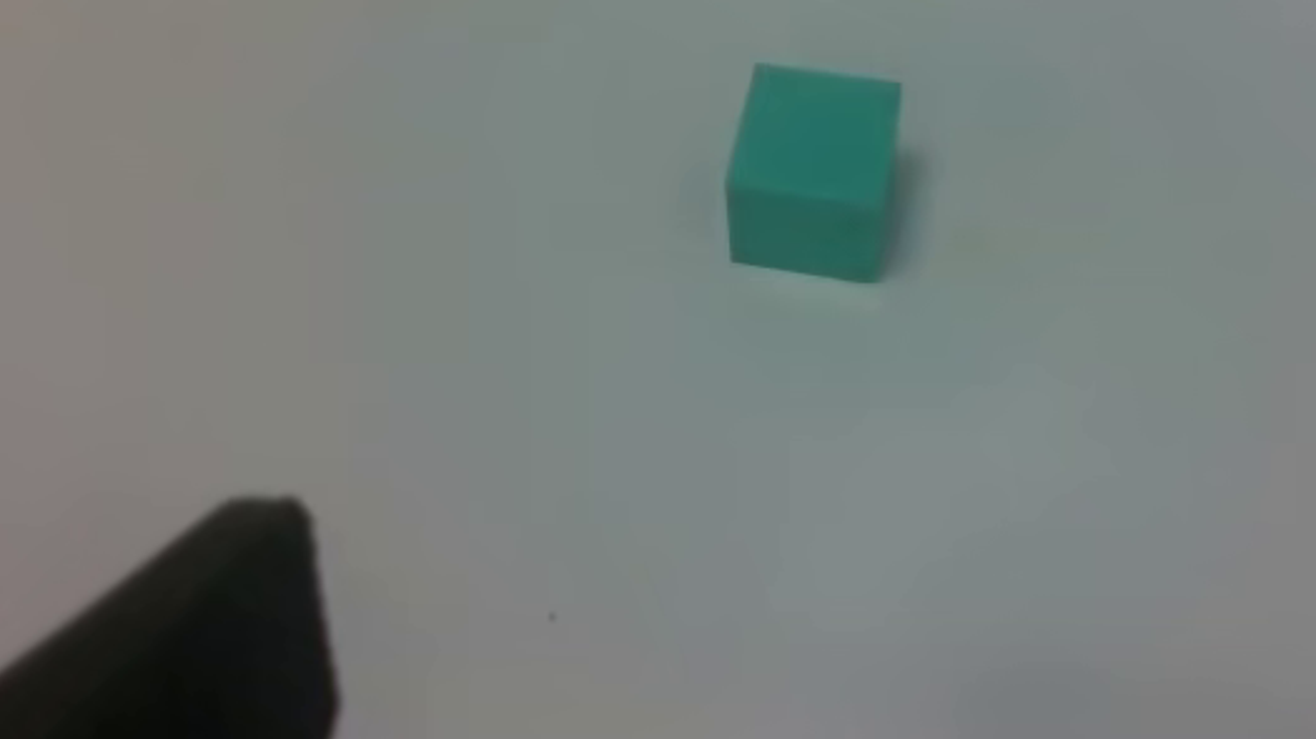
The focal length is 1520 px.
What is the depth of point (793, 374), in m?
0.399
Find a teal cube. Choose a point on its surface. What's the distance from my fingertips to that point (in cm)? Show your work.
Where the fingertips would meet: pixel (826, 545), depth ≈ 12.0 cm
Teal cube: pixel (813, 171), depth ≈ 39.1 cm
Forward = object depth - fingertip depth = 39.1 - 12.0 = 27.1 cm
Right of the fingertips ≈ 0.2 cm
Down from the fingertips ≈ -2.8 cm
Total distance = √(forward² + right² + down²) = √(27.1² + 0.2² + (-2.8)²) = 27.2 cm
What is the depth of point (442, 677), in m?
0.350
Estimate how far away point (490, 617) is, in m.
0.359
